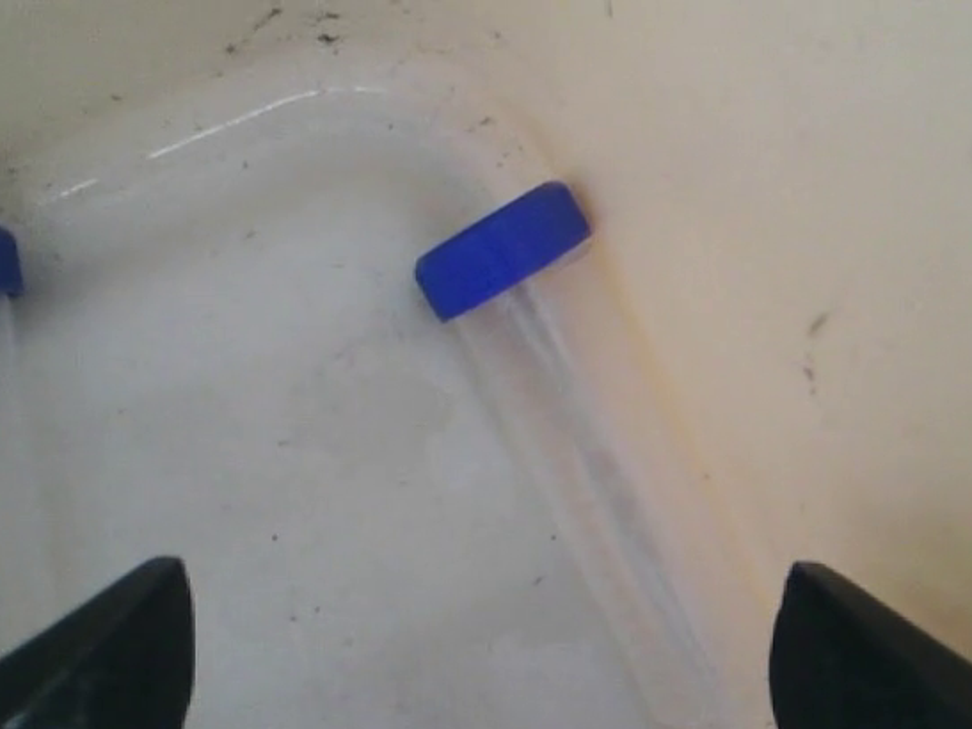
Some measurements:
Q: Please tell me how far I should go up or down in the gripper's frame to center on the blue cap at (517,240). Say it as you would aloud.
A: Four centimetres up
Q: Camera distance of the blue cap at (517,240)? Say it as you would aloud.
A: Fifteen centimetres
